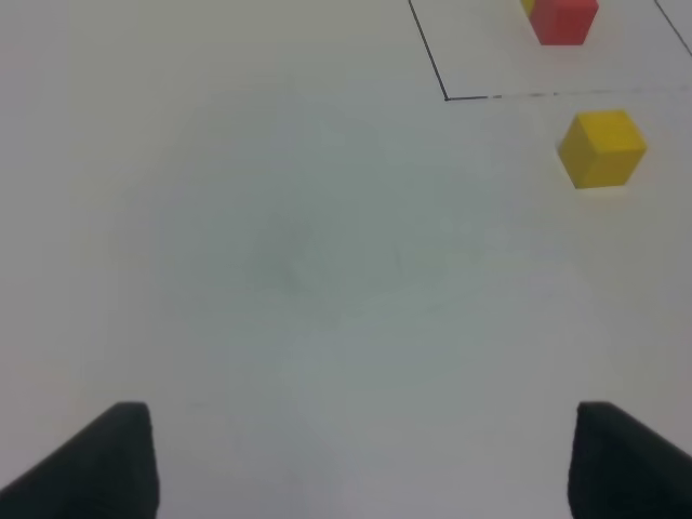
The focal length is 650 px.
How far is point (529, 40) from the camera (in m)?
0.596
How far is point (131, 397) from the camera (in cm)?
36.0
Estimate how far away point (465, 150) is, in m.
0.504
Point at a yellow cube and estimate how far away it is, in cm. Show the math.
Position in the image: (603, 145)
Edge pixels: (559, 152), (645, 145)
Apparent span = sqrt((645 - 559)^2 + (152 - 145)^2) = 86 px
Real span: about 6.1 cm
Distance = focal length * real span / apparent span = 650 * 6.1 / 86 = 46.1 cm
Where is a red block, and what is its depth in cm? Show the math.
Position in the image: (560, 22)
Edge pixels: (531, 22), (591, 22)
Apparent span = 591 - 531 = 60 px
Real span: about 5.4 cm
Distance = focal length * real span / apparent span = 650 * 5.4 / 60 = 58.5 cm
